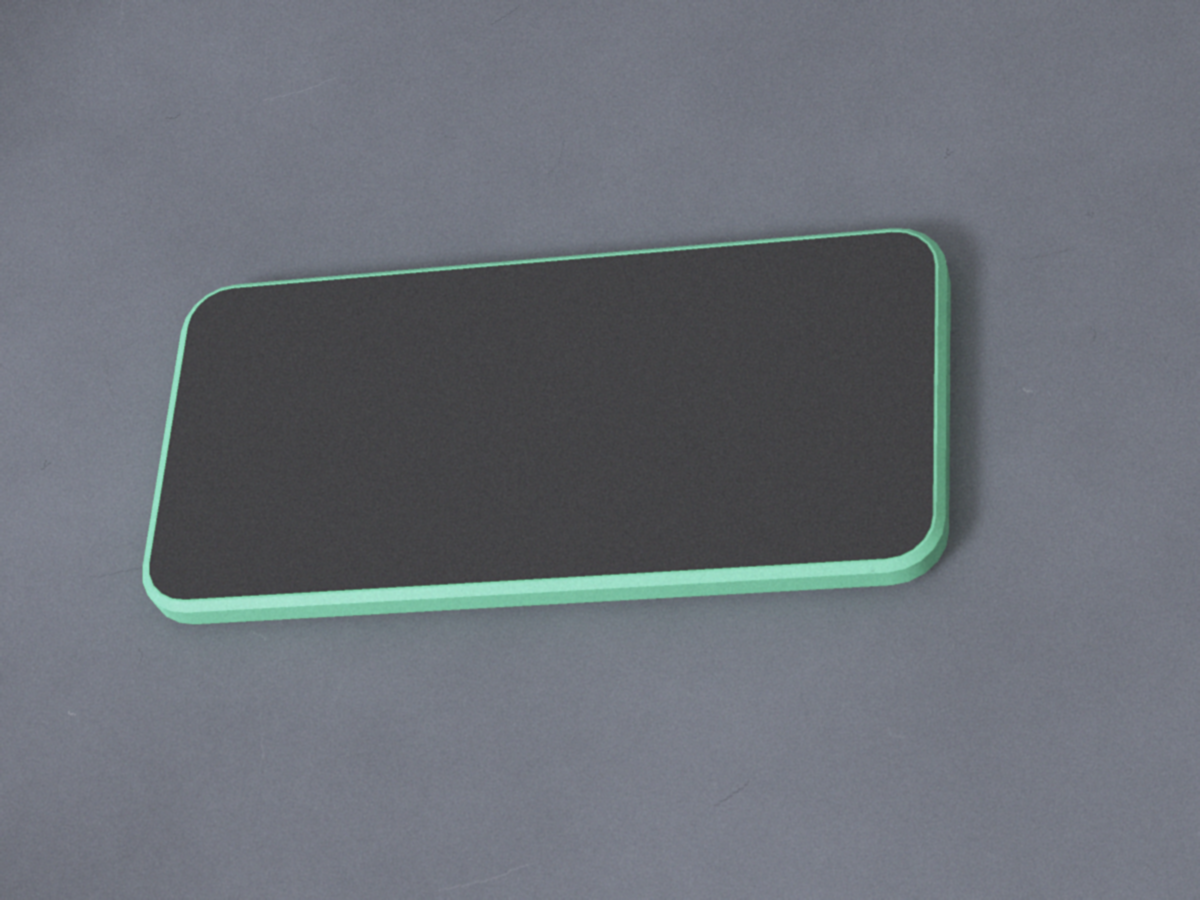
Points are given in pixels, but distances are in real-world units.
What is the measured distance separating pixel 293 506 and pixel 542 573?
5.6cm

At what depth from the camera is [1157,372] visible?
0.560 m

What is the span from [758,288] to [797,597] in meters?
0.067

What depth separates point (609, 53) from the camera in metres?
0.633

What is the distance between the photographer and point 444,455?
0.580m

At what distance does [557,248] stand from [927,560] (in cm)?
11.4

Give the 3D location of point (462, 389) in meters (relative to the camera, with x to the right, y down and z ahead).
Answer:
(-0.028, -0.012, 0.587)

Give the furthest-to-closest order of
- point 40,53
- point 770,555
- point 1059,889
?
point 40,53
point 770,555
point 1059,889

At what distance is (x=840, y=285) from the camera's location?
0.578 metres

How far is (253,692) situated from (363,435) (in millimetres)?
56

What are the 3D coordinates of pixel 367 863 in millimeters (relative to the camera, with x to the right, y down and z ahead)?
(-43, 77, 547)

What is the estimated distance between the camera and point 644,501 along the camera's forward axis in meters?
0.563

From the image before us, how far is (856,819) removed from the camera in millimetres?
528

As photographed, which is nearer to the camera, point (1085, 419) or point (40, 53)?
point (1085, 419)

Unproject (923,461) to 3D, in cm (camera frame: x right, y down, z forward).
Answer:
(6.1, 0.2, 55.3)

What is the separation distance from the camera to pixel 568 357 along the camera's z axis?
0.585 meters

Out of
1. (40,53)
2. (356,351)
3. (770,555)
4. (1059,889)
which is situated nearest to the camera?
(1059,889)

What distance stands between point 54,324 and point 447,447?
10.5 centimetres

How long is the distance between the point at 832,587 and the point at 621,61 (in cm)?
14.1

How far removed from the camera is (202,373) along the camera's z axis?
60.5cm

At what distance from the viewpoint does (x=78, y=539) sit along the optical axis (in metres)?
0.601

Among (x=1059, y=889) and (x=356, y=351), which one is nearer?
(x=1059, y=889)

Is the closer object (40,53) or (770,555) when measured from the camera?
(770,555)
